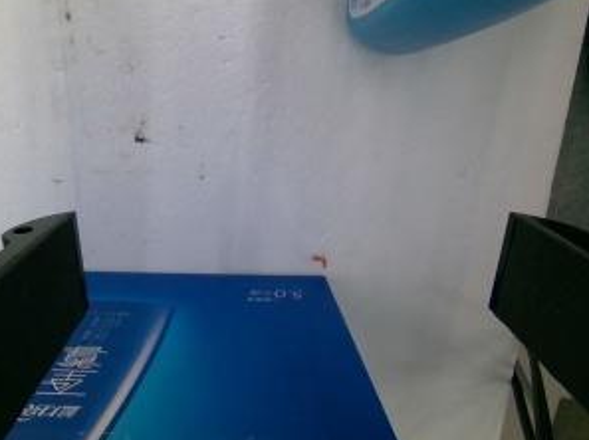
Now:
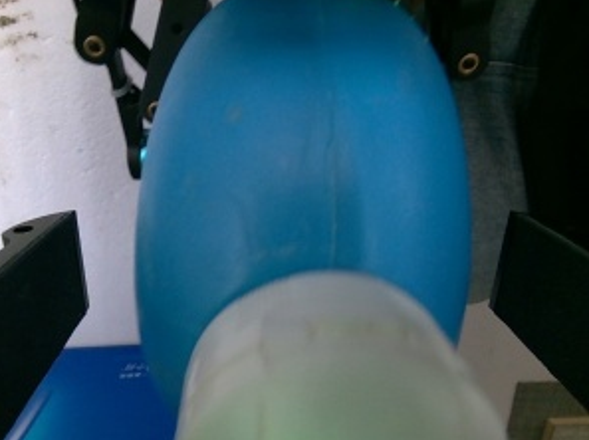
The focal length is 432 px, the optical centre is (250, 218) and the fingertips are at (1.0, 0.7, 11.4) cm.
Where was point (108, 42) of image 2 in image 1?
out of view
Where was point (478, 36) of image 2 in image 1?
out of view
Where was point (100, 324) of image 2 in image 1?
[213, 248]
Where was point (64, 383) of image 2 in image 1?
[186, 305]
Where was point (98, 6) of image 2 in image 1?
out of view
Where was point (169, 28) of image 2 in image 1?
out of view
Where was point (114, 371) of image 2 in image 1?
[239, 295]
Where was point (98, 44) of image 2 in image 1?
out of view
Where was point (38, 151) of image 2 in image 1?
[174, 35]
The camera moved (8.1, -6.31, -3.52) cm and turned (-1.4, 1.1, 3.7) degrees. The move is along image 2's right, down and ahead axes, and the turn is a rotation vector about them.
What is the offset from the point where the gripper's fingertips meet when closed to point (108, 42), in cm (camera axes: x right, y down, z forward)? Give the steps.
Match in image 1: out of view, so can't triangulate
Depth by eye ≈ 13.2 cm
Right of the camera = (x - centre x) · depth / focal length = (108 - 250) · 13.2 / 432 = -4.3 cm
Down from the camera = (y - centre y) · depth / focal length = (42 - 218) · 13.2 / 432 = -5.4 cm
Offset = (right, down, depth) - fingertips = (-4.3, -5.4, 13.2) - (1.0, 0.7, 11.4) = (-5.3, -6.1, 1.8) cm
Would the fingertips close on that exact spot? no
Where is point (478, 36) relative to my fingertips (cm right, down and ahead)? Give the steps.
Match in image 1: out of view, so can't triangulate
Depth by eye ≈ 11.9 cm
Right of the camera = (x - centre x) · depth / focal length = (478 - 250) · 11.9 / 432 = 6.3 cm
Down from the camera = (y - centre y) · depth / focal length = (36 - 218) · 11.9 / 432 = -5.0 cm
Offset = (right, down, depth) - fingertips = (6.3, -5.0, 11.9) - (1.0, 0.7, 11.4) = (5.3, -5.7, 0.5) cm
Would the fingertips close on that exact spot? no
